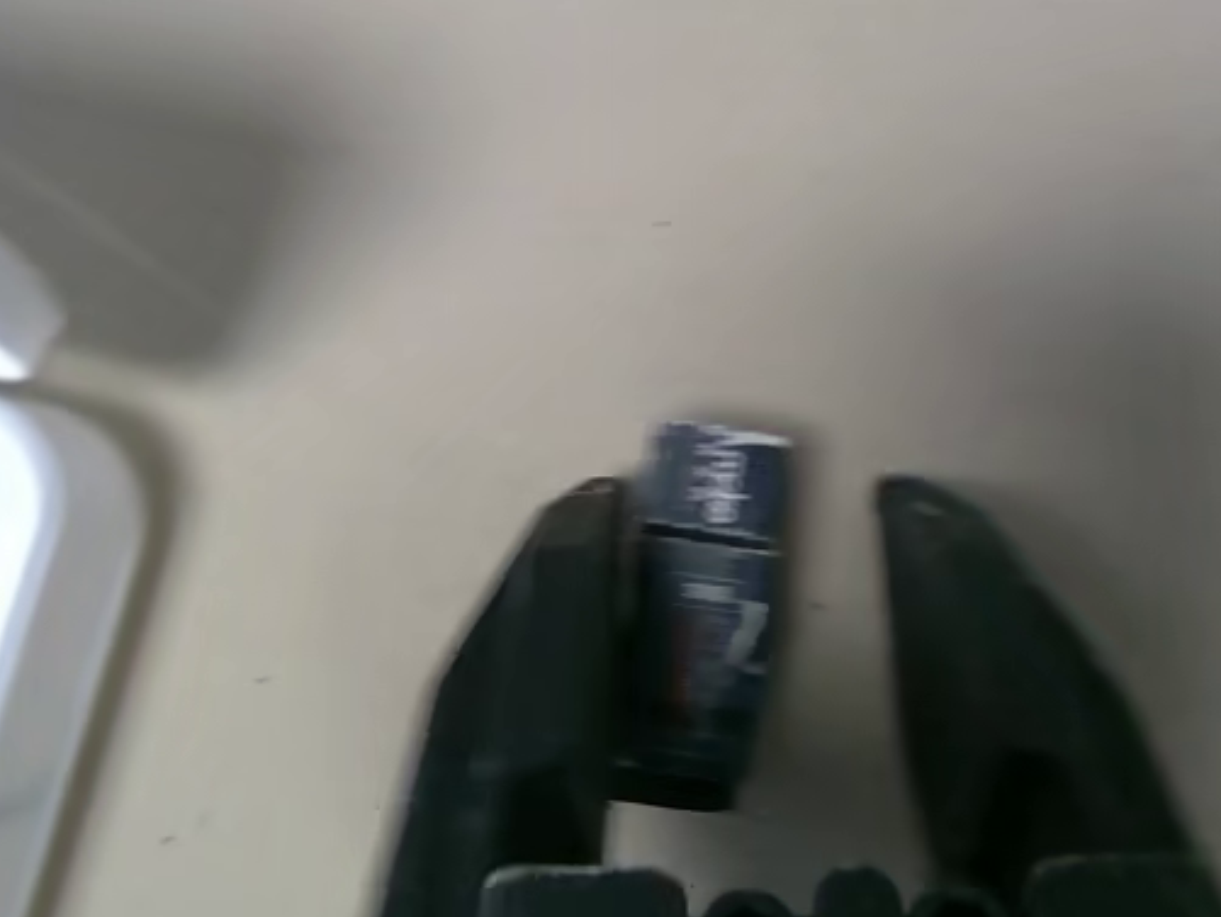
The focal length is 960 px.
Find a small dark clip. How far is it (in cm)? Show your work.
Location: (711, 609)
Endpoints: (688, 807), (719, 424)
Apparent size = √((719 − 688)² + (807 − 424)²) = 384 px
Actual size ≈ 4.5 cm
Depth = focal length × actual size ÷ apparent size = 960 × 4.5 ÷ 384 = 11.2 cm
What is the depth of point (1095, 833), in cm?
7.1
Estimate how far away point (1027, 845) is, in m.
0.080
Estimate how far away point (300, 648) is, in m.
0.127
